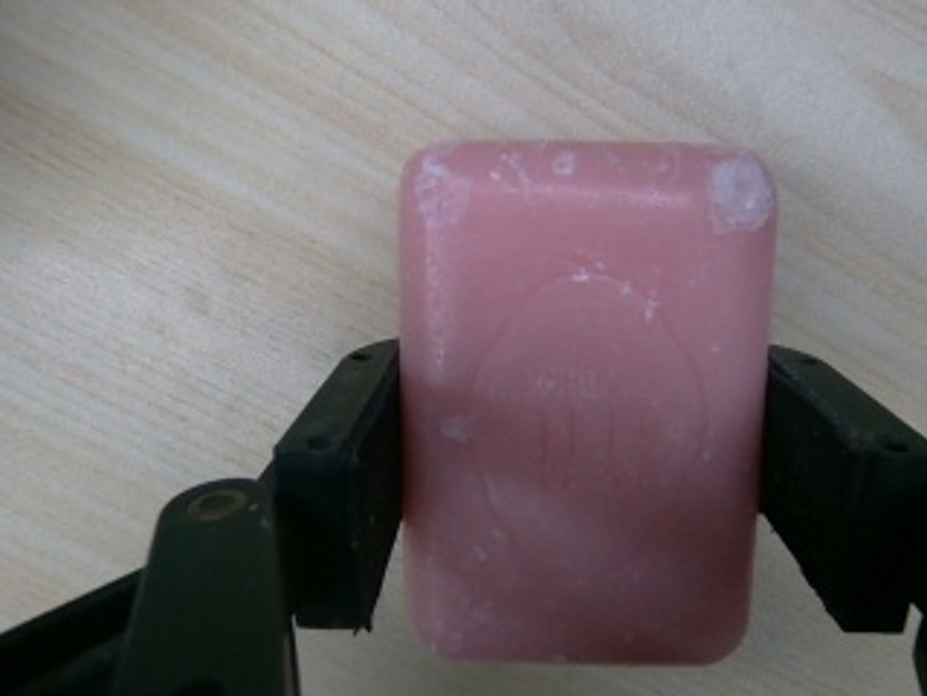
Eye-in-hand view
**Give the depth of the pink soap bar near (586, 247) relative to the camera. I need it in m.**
0.077m.

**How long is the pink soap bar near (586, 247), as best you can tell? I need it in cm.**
6.8cm.

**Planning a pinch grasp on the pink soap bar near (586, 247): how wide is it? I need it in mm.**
47mm.

